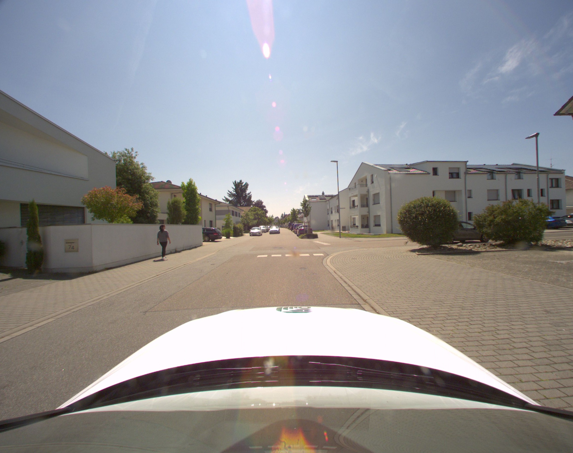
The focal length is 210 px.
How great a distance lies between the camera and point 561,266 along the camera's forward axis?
6.08 meters

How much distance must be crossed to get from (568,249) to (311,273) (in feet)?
36.3

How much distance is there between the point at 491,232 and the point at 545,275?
6.57 m

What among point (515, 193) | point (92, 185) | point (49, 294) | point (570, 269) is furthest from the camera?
point (515, 193)

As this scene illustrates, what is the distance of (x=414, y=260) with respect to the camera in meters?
8.02

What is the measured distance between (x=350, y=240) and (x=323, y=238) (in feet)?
14.4

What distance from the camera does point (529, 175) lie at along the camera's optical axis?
28.5 meters

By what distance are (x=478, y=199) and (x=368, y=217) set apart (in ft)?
44.5

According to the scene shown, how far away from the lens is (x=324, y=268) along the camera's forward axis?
7491 millimetres

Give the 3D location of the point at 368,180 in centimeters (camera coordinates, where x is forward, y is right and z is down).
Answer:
(2980, 1090, -613)

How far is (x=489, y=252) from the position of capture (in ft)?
29.5

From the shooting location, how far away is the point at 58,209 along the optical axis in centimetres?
1117

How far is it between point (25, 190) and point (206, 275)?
965cm

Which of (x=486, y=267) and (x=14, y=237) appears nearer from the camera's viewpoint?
(x=486, y=267)

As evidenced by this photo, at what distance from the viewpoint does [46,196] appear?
10.1m

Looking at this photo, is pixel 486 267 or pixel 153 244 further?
pixel 153 244

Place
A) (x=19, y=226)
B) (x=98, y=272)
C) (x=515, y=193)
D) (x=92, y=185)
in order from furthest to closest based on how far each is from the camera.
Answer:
(x=515, y=193), (x=92, y=185), (x=19, y=226), (x=98, y=272)

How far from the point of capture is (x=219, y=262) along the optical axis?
936cm

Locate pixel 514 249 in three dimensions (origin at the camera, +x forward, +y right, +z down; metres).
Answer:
(9.32, 9.72, 1.04)

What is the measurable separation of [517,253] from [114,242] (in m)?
16.3

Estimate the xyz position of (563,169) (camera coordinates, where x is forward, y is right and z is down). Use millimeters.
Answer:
(29165, 37126, -7445)

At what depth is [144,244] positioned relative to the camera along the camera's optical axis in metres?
10.7

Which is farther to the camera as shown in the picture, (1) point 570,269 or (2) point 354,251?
(2) point 354,251
